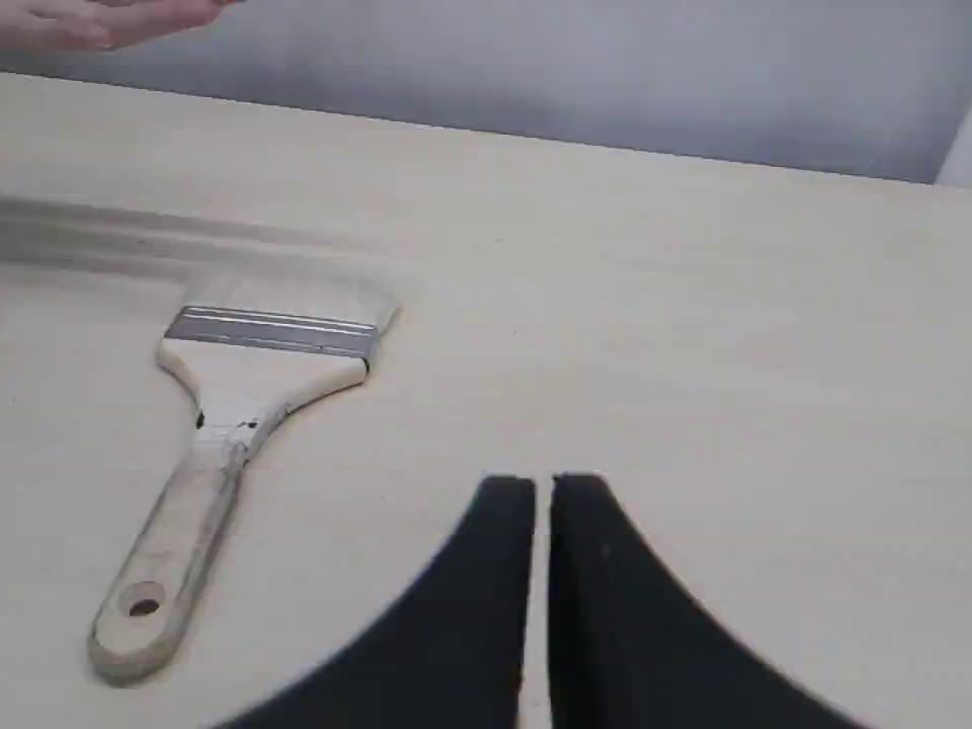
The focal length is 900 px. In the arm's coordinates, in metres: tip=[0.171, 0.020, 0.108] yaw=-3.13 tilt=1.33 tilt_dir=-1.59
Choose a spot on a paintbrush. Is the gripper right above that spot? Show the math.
Paintbrush: pixel (234, 405)
Going straight down, the gripper lands: below the image
Error right in the image ~ -0.111 m
Error up in the image ~ 0.214 m
Image right, in the arm's axes = (cos(yaw), sin(yaw)) = (cos(-3.13), sin(-3.13)) = (-1.000, -0.012)
Image up, in the arm's axes = (-sin(yaw), cos(yaw)) = (0.012, -1.000)
Move = error right * image right + error up * image up = -0.111 * (-1.000, -0.012) + 0.214 * (0.012, -1.000) = (0.114, -0.213) m
Goal = tip + move = (0.171, 0.020) + (0.114, -0.213) = (0.285, -0.193) m
Distance to move = sqrt(0.114**2 + (-0.213)**2) = 0.242 m
Lined up (within 0.02 m)? 0.242 >= 0.02, so no
